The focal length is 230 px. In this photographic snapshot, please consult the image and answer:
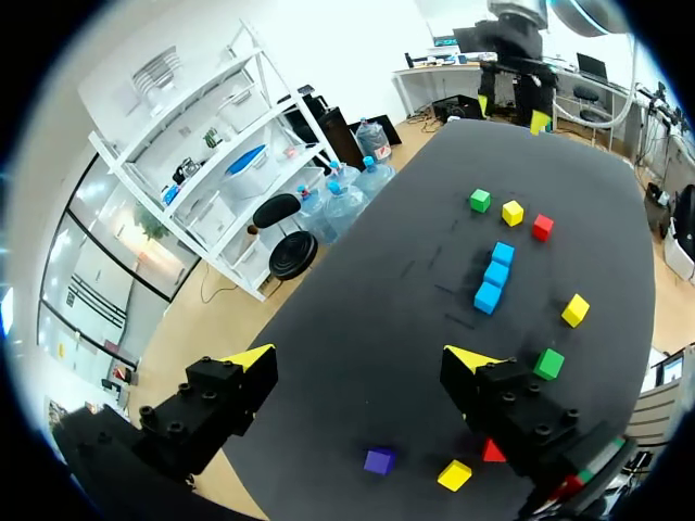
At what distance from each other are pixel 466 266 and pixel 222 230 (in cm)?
138.9

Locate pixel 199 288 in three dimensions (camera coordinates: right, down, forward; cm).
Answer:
(-189.4, 27.2, 223.8)

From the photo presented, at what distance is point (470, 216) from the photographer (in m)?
0.397

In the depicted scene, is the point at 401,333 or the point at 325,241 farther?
the point at 325,241

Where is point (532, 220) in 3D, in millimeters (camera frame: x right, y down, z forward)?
(326, -83, 331)

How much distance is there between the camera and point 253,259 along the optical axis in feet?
4.807

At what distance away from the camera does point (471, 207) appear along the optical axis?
1.336ft

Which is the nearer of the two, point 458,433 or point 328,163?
point 458,433

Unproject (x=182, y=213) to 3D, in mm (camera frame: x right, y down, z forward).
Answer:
(-1310, -390, 1306)

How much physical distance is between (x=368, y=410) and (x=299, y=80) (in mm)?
2297

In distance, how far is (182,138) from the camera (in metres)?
1.092

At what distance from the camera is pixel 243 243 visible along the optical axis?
4.736 ft

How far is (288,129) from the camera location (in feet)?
5.273

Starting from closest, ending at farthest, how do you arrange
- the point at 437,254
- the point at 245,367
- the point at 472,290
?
the point at 245,367 < the point at 472,290 < the point at 437,254

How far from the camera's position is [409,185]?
1.707ft

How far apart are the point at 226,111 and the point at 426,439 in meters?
1.567

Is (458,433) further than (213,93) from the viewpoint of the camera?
No

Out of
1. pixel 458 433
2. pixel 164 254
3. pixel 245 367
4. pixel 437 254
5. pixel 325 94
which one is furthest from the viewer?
pixel 164 254

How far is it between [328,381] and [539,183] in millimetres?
578

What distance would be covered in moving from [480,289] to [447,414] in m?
0.177

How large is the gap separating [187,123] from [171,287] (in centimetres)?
245.5

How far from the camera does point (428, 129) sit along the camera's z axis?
2.088 metres

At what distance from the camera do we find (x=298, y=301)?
450mm
